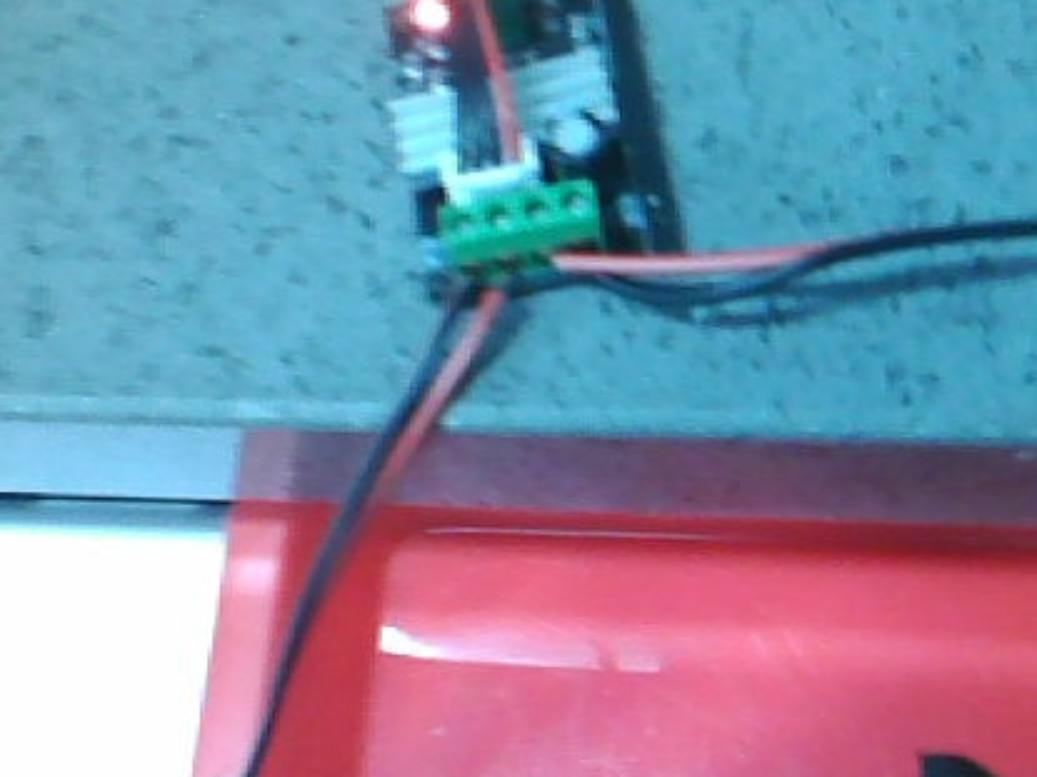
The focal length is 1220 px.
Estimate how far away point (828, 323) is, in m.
0.170
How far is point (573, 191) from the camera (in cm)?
16.7
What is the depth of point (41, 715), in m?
0.278
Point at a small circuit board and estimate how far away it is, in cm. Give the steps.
Position in the image: (583, 183)
Endpoints: (395, 132), (649, 88)
Size in pixels = sqrt((649 - 395)^2 + (132 - 88)^2) = 258 px
True size ≈ 3.8 cm
Depth = focal length * true size / size in pixels = 1220 * 3.8 / 258 = 18.0 cm
